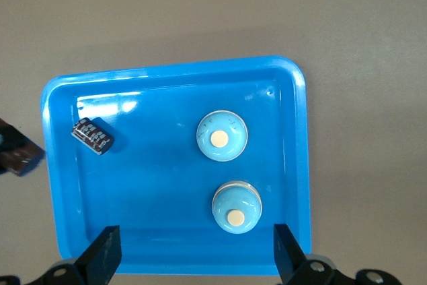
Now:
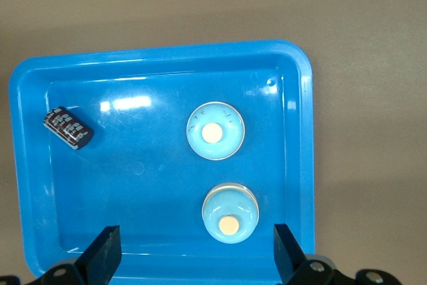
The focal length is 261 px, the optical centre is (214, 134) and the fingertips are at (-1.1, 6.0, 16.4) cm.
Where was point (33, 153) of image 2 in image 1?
[62, 158]
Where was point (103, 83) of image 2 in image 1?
[122, 95]
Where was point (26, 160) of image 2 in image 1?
[57, 164]
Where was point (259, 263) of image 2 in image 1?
[263, 250]
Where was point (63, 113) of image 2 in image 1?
[88, 123]
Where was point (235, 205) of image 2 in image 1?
[241, 200]
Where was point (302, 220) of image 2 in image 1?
[299, 214]
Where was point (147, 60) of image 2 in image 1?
[161, 76]
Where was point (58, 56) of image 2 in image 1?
[82, 74]
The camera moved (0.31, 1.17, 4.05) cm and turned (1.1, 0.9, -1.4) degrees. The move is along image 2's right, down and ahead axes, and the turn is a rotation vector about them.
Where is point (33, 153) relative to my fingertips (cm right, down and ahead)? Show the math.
In image 1: (62, 158)
Lens distortion: small
With the camera's turn undone = (62, 158) rotated by (-1.1, -0.9, 1.4) degrees = (56, 159)
Parallax in x = 56 - 33 = 23 px
Pixels from centre = 56 - 214 = -158 px
Depth = (focal length * move right - pixels from centre * move ahead) / parallax = (261 * 0.31 - (-158) * 4.05) / 23 = (80.91 - (-639.9)) / 23 = 720.81 / 23 = 31.3 cm
Right of the camera: about -21.9 cm
Down from the camera: about 2.3 cm
From the fingertips = (right, down, depth) - fingertips = (-21.9, 2.3, 31.3) - (-1.1, 6.0, 16.4) = (-20.8, -3.7, 14.9) cm
Would the fingertips close on that exact spot? no
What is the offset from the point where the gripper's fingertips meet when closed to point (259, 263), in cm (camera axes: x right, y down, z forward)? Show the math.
In image 1: (263, 250)
Lens distortion: small
With the camera's turn undone = (263, 250) rotated by (-1.1, -0.9, 1.4) degrees = (256, 257)
Parallax in y = 257 - 263 = -6 px, too small to triangulate
Depth by eye: about 29.6 cm
Right of the camera: about 5.2 cm
Down from the camera: about 14.8 cm
From the fingertips = (right, down, depth) - fingertips = (5.2, 14.8, 29.6) - (-1.1, 6.0, 16.4) = (6.3, 8.8, 13.2) cm
Would the fingertips close on that exact spot? no
